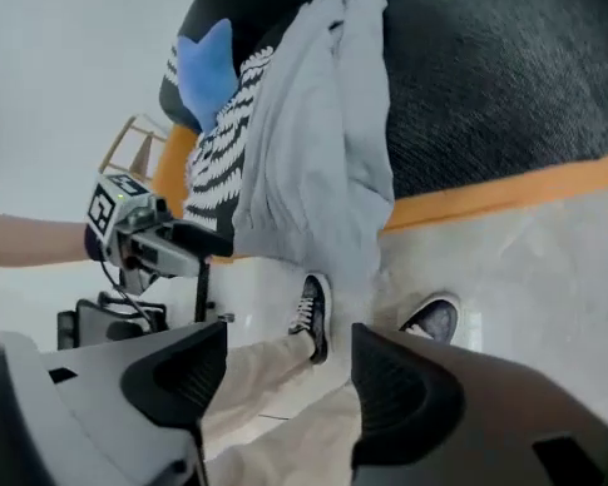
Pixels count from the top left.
Could you estimate how far point column 230, row 77 is from the camera? Measure in meters. Just the number.
Answer:
0.375
How much distance separates the camera from point column 443, row 139? Measure in meters. Just the number.
Answer:
0.092
What depth does the camera see point column 186, row 95 at? Measure in meters. Just the number.
Answer:
0.421
Determine the distance from point column 434, row 99 to point column 186, row 95. Measure in meters. Just the number.
Answer:
0.658
Point column 443, row 139 and point column 230, row 77: distance? Measure in meters. Just the number.
Answer:
0.545
Check which of point column 434, row 99 and point column 263, row 65 is farther from the camera.
Answer:
point column 263, row 65
Which is farther from the spot the photo was taken from, point column 306, row 346 or point column 132, row 196?
Answer:
point column 306, row 346
Point column 263, row 65 to point column 132, row 196, how far? Measure in meters. Just the number.
Answer:
0.351
